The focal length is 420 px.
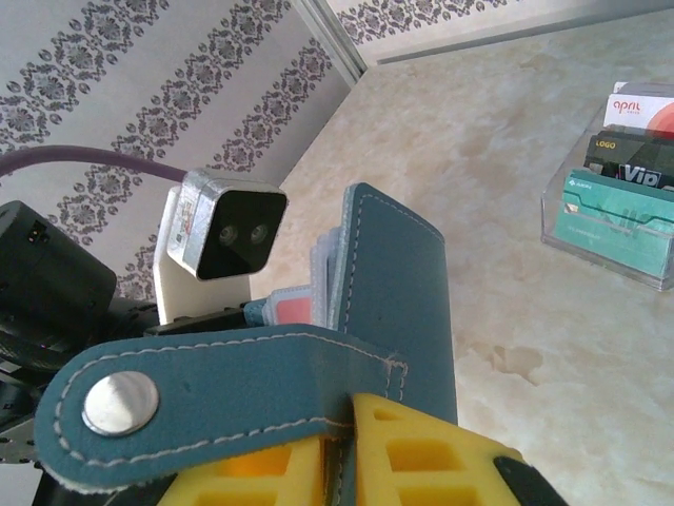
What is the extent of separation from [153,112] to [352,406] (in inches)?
27.33

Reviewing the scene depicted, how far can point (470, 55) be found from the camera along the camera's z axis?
2.041ft

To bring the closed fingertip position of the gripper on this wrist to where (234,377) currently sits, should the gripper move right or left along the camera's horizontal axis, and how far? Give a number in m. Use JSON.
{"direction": "left", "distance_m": 0.018}

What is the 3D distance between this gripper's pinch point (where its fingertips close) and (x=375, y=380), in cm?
1.1

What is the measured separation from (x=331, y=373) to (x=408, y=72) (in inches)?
28.48

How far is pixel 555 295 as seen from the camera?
0.34 m

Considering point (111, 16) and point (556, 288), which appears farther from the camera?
point (111, 16)

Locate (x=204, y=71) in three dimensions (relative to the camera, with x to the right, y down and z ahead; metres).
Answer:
(-0.223, -0.313, 0.692)

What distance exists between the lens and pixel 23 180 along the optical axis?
572 mm

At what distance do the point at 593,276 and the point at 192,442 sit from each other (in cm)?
35.5

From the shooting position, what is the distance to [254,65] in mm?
742

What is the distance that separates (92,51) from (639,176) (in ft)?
2.26

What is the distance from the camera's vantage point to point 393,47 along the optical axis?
76.2 centimetres

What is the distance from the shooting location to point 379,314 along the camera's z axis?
0.385 ft

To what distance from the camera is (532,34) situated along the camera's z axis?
56.7cm

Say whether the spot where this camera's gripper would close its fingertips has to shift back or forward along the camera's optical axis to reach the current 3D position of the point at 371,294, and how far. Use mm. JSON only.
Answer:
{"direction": "forward", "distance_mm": 22}

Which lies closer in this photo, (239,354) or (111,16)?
(239,354)

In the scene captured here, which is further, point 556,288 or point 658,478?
point 556,288

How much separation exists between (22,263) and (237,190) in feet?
0.35

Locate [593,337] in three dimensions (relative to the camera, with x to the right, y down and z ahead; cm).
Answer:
(19.2, 6.0, 30.7)

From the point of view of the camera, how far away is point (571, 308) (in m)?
0.33

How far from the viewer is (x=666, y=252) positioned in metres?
0.28

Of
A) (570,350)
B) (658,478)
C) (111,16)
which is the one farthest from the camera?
(111,16)

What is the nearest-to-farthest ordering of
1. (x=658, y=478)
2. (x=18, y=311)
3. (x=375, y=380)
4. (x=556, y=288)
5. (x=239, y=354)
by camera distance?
(x=239, y=354) → (x=375, y=380) → (x=18, y=311) → (x=658, y=478) → (x=556, y=288)

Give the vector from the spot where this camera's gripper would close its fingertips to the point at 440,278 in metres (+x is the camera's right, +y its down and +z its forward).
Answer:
(0.036, -0.028, 0.054)

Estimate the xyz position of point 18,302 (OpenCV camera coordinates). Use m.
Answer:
(-0.140, 0.020, 0.180)

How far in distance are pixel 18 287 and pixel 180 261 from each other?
7.7 cm
